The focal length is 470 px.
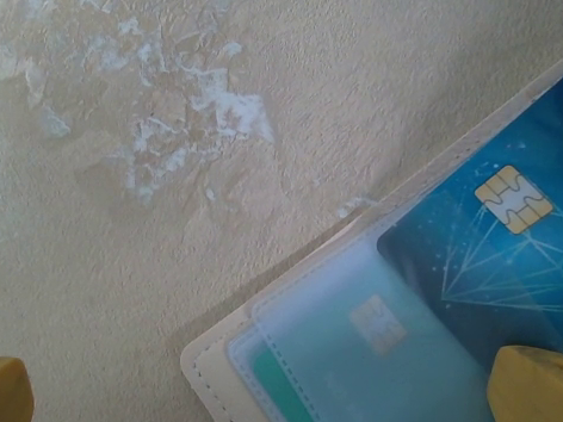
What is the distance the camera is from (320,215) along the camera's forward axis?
0.114 m

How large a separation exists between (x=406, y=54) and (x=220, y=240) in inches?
2.60

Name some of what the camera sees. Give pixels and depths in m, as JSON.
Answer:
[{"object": "teal card", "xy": [352, 384], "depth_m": 0.103}, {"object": "dark blue plastic card", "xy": [519, 229], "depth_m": 0.092}]

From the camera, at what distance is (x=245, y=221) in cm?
11.6

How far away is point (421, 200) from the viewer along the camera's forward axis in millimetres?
101

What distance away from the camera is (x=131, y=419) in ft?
0.369

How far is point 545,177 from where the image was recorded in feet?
0.299

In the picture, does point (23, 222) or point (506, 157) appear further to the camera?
point (23, 222)

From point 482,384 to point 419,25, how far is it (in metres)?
0.085

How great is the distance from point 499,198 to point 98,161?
9.8 centimetres

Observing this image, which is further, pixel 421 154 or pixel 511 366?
pixel 421 154

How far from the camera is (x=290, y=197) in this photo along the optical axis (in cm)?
11.6

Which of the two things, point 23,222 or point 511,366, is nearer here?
point 511,366

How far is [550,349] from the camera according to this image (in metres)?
0.091

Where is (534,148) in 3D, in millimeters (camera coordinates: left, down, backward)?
(-49, -12, -93)

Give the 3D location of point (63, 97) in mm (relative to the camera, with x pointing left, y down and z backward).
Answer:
(62, -33, -128)

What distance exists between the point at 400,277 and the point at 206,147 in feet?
0.189

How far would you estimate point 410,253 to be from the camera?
102 mm
